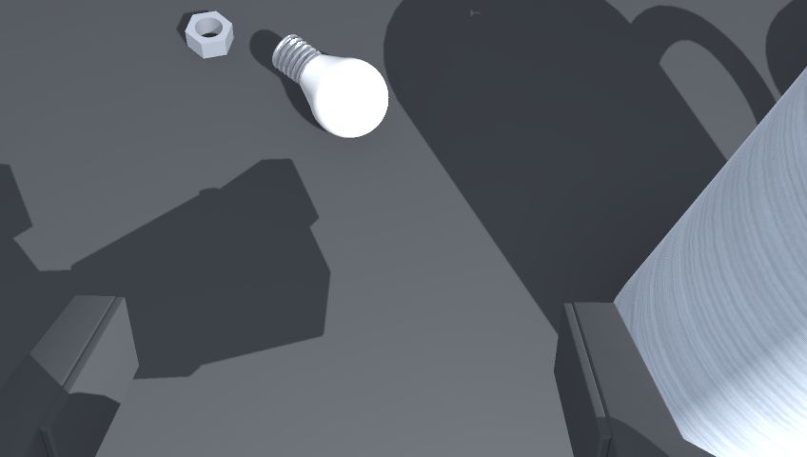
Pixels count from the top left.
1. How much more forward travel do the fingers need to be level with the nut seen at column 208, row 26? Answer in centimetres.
15.1 centimetres.
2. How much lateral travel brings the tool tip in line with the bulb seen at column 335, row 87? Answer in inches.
Left by 0.5 inches.
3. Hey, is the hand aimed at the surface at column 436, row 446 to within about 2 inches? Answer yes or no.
No.
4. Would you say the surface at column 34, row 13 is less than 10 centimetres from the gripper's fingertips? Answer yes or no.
No.
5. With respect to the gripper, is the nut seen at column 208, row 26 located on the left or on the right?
Left.
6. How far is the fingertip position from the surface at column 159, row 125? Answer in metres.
0.136 metres.
